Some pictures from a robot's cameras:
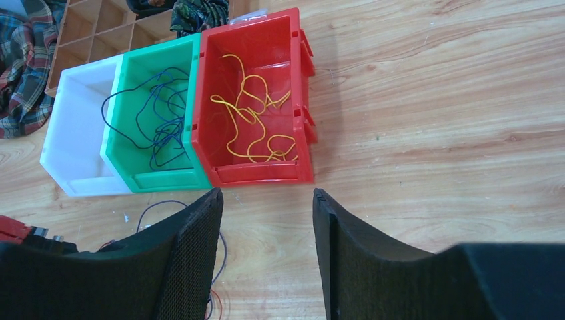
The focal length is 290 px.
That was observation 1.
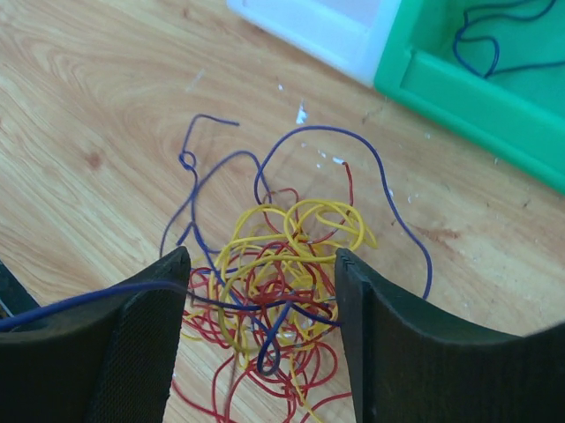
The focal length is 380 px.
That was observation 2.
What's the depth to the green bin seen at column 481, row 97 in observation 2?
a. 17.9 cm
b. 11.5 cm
a. 17.9 cm
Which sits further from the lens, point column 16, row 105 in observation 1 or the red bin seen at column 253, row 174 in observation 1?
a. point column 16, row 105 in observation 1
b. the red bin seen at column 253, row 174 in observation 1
a. point column 16, row 105 in observation 1
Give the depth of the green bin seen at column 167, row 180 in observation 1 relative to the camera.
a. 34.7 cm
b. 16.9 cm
a. 34.7 cm
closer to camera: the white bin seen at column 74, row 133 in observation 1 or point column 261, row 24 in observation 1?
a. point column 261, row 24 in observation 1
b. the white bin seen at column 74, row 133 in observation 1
a. point column 261, row 24 in observation 1
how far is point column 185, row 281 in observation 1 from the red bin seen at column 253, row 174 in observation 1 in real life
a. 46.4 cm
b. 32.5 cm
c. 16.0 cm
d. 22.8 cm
d. 22.8 cm
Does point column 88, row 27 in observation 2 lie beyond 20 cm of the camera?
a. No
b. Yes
b. Yes
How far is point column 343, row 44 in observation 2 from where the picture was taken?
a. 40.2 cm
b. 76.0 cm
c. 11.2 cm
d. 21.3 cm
d. 21.3 cm
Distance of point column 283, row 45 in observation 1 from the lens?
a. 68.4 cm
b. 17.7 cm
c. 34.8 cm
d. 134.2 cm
c. 34.8 cm
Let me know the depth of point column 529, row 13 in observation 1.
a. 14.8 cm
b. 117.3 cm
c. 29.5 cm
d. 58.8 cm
c. 29.5 cm
